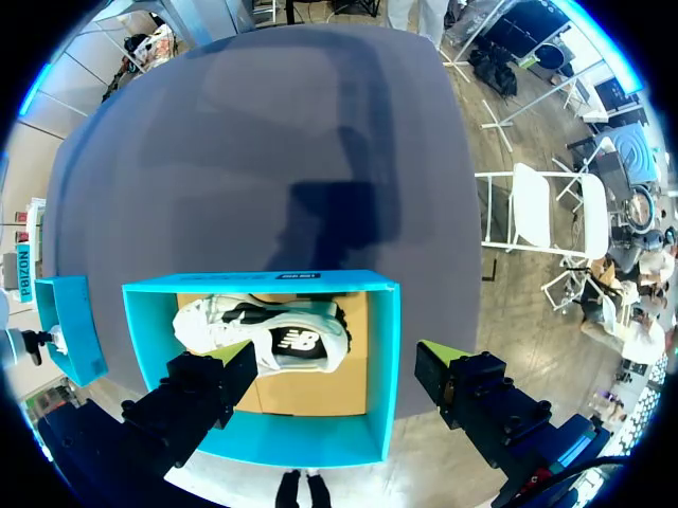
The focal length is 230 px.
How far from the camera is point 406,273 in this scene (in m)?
0.371

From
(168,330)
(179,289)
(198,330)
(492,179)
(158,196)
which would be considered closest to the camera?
(179,289)

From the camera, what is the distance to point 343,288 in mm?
224

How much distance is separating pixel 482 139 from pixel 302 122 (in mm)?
1497

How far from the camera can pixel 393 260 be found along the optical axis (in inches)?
14.51

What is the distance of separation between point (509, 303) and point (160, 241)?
185.0 cm

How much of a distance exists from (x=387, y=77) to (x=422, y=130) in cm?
15.0

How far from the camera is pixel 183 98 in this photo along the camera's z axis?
1.070 ft

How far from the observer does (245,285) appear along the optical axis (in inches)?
8.69

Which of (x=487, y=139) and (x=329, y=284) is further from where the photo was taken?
(x=487, y=139)

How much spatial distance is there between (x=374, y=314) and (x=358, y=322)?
5.1 centimetres

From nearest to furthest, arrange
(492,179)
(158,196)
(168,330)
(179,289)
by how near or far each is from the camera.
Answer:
(179,289)
(168,330)
(158,196)
(492,179)

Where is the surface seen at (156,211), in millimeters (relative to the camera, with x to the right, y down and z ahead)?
(-367, -98, 337)

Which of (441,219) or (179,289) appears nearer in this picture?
(179,289)

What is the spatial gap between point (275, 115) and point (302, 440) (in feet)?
1.939

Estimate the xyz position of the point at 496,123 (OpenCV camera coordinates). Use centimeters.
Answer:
(122.5, -105.0, 115.9)

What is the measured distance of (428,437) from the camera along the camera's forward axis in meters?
1.228

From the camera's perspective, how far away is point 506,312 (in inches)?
48.84

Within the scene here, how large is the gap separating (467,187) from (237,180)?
1.420ft

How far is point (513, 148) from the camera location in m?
1.201

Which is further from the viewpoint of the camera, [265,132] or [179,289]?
[265,132]

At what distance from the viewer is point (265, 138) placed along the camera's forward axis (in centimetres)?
34.6

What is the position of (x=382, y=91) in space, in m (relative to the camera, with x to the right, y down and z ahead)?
(0.093, -0.342, 0.355)
